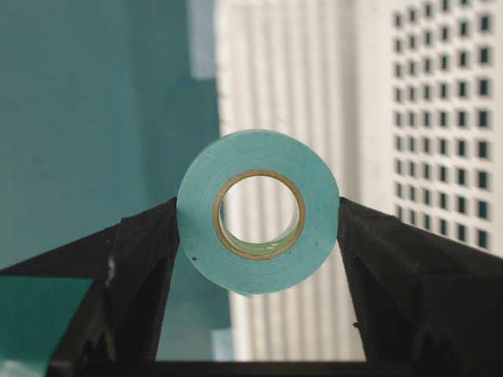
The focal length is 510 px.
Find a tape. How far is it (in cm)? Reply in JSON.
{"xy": [245, 267], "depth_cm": 16.0}
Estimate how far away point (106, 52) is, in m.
0.313
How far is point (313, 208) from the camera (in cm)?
15.6
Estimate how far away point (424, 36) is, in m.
0.294
